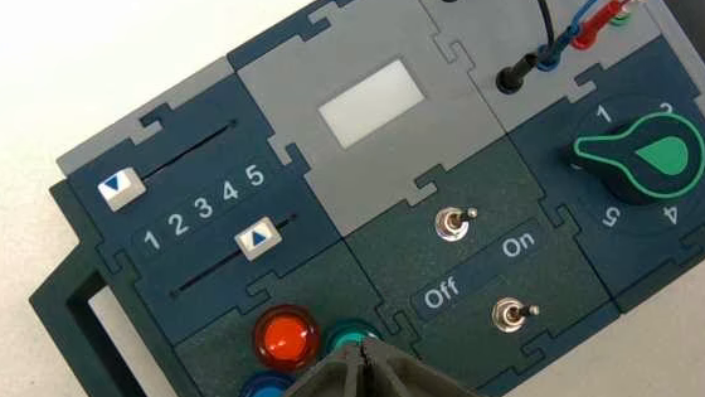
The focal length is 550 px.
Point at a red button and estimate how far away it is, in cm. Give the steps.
Location: (287, 330)
Edges: (253, 338), (319, 338)
Apparent size = 319 - 253 = 66 px
Physical size ~ 3.1 cm
Distance from the camera = focal length * physical size / apparent size = 550 * 3.1 / 66 = 25.8 cm
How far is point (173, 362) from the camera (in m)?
0.268
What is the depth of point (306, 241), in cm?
27.2
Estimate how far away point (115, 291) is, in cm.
26.7
